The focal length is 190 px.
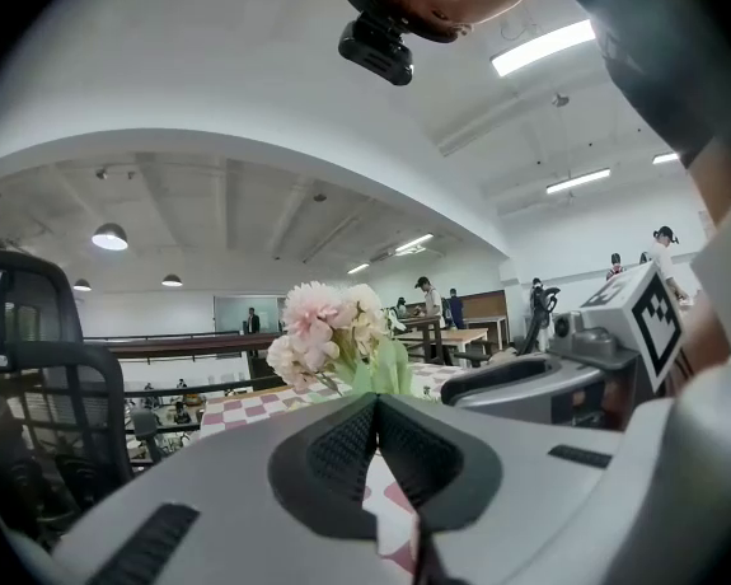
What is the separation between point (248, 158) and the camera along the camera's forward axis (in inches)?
41.26

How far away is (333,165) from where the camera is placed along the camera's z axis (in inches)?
52.97

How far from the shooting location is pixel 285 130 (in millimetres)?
1105

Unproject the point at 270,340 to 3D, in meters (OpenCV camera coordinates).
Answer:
(-0.491, 0.243, 0.913)

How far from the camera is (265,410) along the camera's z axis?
57.7 centimetres

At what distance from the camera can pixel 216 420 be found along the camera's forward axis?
1.604 feet

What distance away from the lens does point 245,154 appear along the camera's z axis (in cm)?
100.8

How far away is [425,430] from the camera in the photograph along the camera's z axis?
7.1 centimetres

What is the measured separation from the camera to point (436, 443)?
66 mm

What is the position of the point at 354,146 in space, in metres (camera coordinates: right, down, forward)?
(-0.108, -1.307, 1.495)

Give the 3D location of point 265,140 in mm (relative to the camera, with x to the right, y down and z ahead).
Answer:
(-659, -1001, 996)

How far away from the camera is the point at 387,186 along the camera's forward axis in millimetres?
1691
